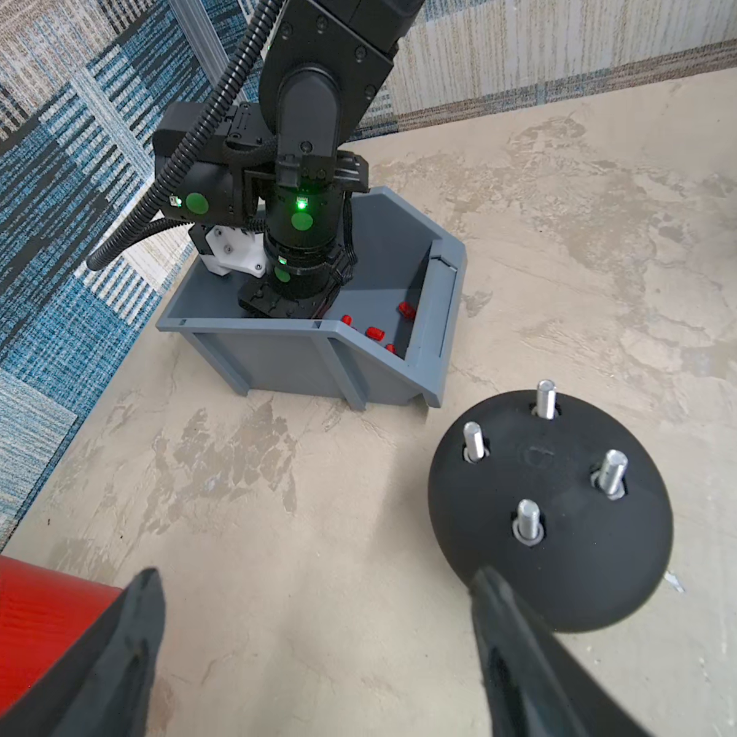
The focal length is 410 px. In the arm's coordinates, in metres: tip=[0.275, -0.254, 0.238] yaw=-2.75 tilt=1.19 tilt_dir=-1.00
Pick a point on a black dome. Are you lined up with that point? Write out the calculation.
Black dome: pixel (554, 575)
Spot straight below the gripper: (468, 670)
Gap right in the image: about 0.057 m
Gap up in the image: about 0.024 m
Image right, in the arm's axes = (cos(yaw), sin(yaw)) = (cos(-2.75), sin(-2.75)) = (-0.924, -0.382)
Image up, in the arm's axes = (-sin(yaw), cos(yaw)) = (0.382, -0.924)
Move = gap right * image right + gap up * image up = 0.057 * (-0.924, -0.382) + 0.024 * (0.382, -0.924) = (-0.044, -0.044) m
Target = tip + move = (0.275, -0.254) + (-0.044, -0.044) = (0.231, -0.298) m
Distance to move = sqrt((-0.044)^2 + (-0.044)^2) = 0.062 m
Lined up (within 0.02 m)? 0.062 >= 0.02, so no
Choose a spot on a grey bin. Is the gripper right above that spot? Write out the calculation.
Grey bin: pixel (280, 358)
Spot straight below the gripper: (468, 670)
Gap right in the image: about -0.103 m
Gap up in the image: about 0.208 m
Image right, in the arm's axes = (cos(yaw), sin(yaw)) = (cos(-2.75), sin(-2.75)) = (-0.924, -0.382)
Image up, in the arm's axes = (-sin(yaw), cos(yaw)) = (0.382, -0.924)
Move = gap right * image right + gap up * image up = -0.103 * (-0.924, -0.382) + 0.208 * (0.382, -0.924) = (0.175, -0.153) m
Target = tip + move = (0.275, -0.254) + (0.175, -0.153) = (0.450, -0.407) m
Distance to move = sqrt(0.175^2 + (-0.153)^2) = 0.232 m
Lined up (within 0.02 m)? 0.232 >= 0.02, so no
